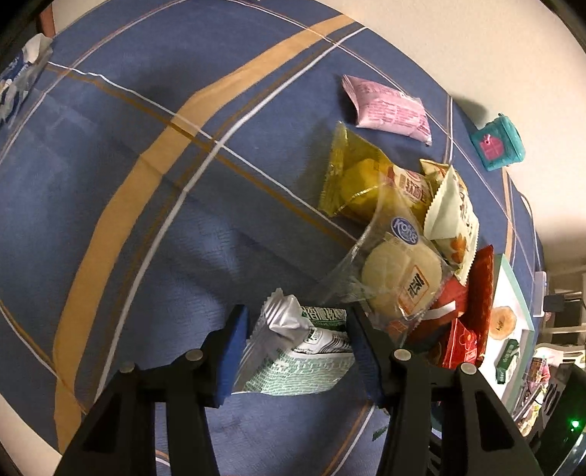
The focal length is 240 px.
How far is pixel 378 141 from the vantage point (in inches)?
7.97

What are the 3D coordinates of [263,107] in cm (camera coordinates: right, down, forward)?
(-2.4, -10.7, 16.9)

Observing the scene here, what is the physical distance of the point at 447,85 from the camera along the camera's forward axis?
0.301 meters

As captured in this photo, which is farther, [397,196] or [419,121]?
[419,121]

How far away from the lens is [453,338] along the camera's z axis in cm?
14.1

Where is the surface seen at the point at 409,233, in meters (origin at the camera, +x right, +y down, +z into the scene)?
(0.067, -0.003, 0.124)

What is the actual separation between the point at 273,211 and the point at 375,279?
0.078 metres

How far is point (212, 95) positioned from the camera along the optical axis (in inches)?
6.19

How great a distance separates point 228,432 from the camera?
0.375 feet

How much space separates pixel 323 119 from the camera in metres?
0.186

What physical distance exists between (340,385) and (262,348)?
0.091 meters

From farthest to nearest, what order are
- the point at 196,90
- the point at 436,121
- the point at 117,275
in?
the point at 436,121, the point at 196,90, the point at 117,275

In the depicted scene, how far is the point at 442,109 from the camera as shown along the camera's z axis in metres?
0.277

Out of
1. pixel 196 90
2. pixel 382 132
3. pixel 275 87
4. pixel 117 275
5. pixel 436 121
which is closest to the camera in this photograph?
pixel 117 275

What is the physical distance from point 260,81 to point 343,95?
0.084 metres

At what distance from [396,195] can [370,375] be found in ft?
0.335

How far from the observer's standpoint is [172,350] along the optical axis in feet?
0.386

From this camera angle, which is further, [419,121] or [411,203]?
[419,121]

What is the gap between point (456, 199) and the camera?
0.441 ft

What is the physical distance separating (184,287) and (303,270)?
0.078m

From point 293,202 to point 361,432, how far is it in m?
0.198

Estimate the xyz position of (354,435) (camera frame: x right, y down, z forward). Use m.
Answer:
(0.052, 0.165, 0.141)

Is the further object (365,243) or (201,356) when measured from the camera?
(365,243)
